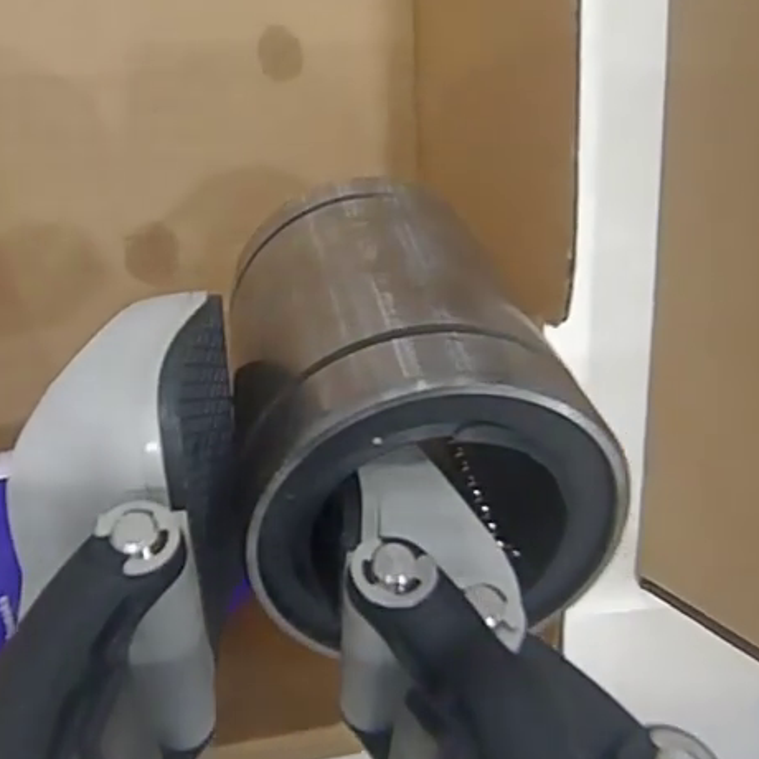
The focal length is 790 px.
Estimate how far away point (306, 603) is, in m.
0.121
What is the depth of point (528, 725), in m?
0.074
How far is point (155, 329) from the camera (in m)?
0.119
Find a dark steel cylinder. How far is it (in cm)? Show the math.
Position in the image: (373, 325)
Endpoints: (238, 425), (580, 389)
Apparent size = sqrt((580 - 238)**2 + (425 - 389)**2) = 344 px
Real size ~ 5.0 cm
Depth = focal length * real size / apparent size = 790 * 5.0 / 344 = 11.5 cm
